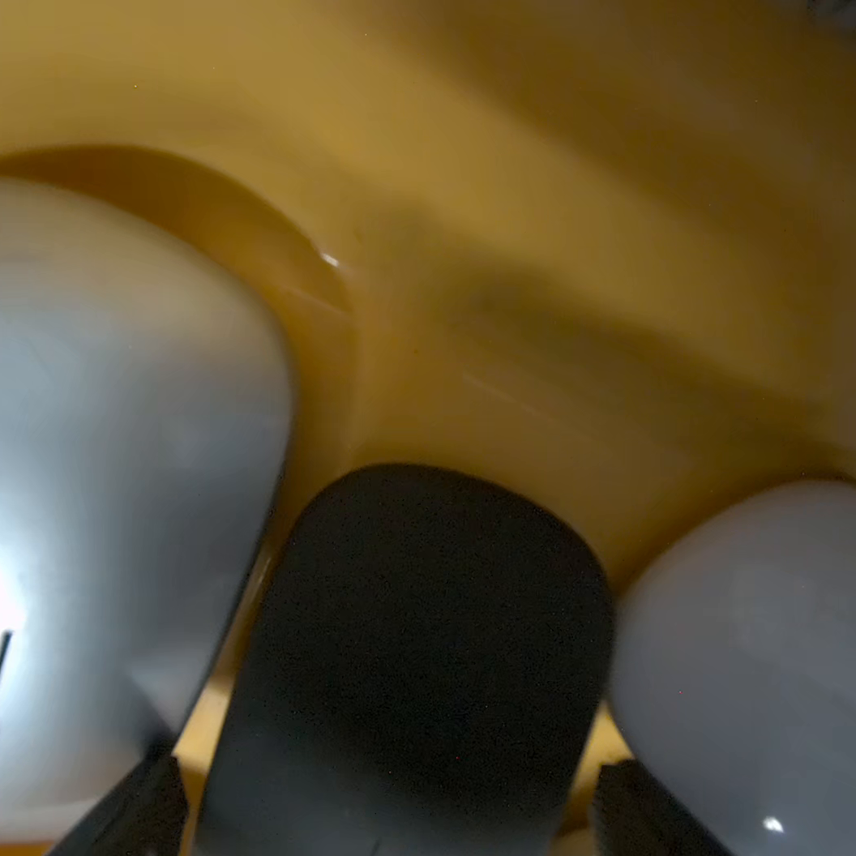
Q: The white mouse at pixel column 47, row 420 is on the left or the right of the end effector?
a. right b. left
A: b
